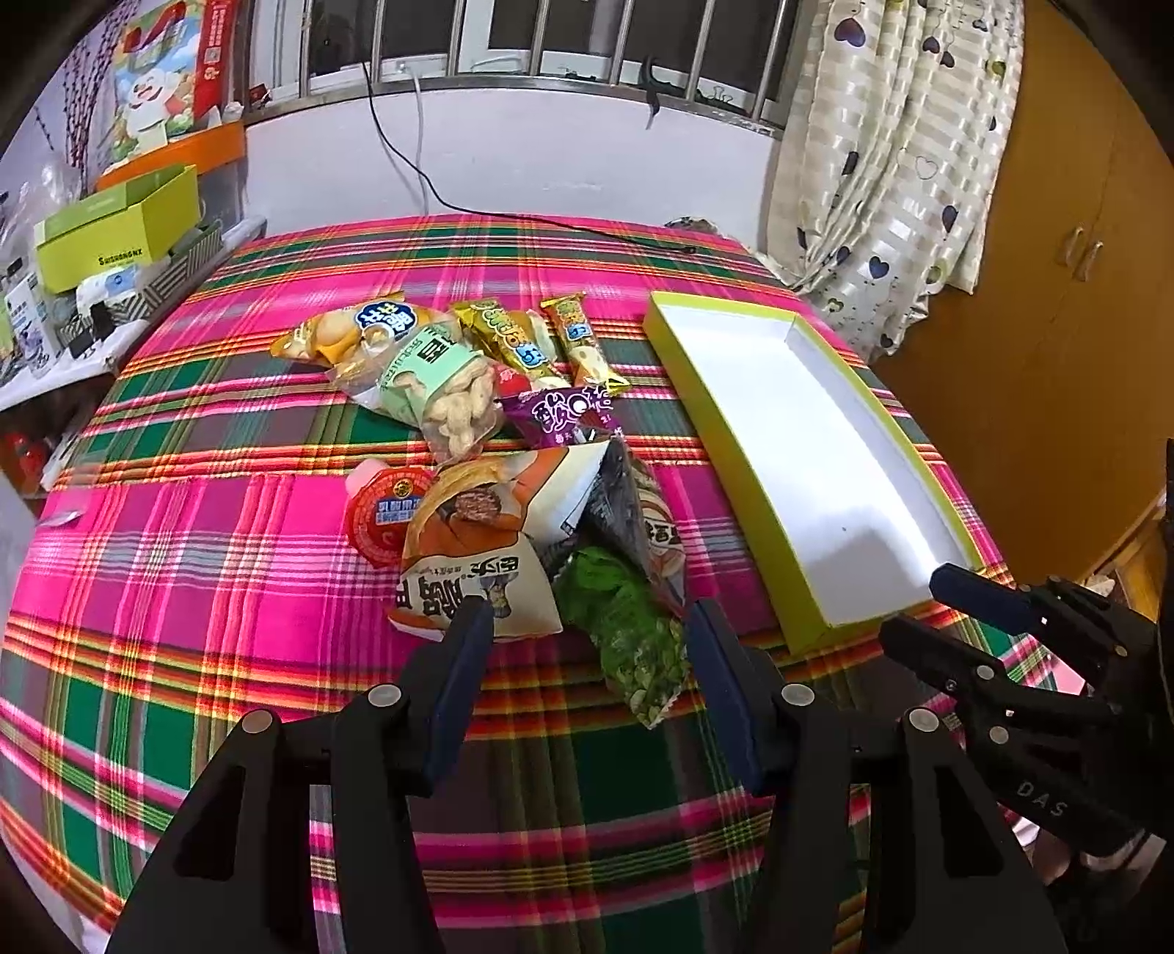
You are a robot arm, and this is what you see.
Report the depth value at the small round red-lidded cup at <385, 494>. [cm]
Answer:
About 16.9 cm.
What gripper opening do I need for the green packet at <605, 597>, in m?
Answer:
About 0.026 m.
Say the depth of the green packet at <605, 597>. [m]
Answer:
About 0.156 m.
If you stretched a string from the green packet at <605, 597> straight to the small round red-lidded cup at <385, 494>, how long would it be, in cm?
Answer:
About 9.5 cm.
